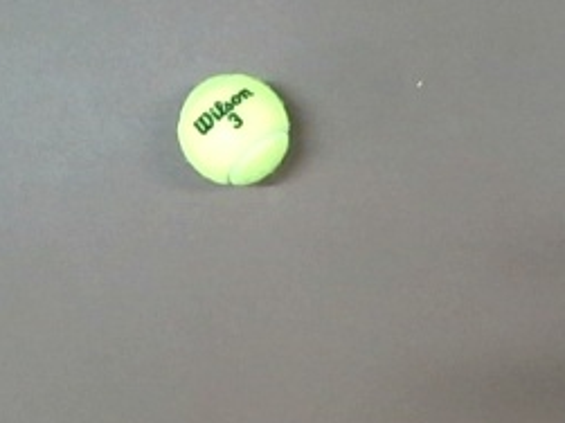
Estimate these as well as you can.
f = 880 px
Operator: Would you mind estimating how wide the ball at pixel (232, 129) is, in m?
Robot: Around 0.07m across.
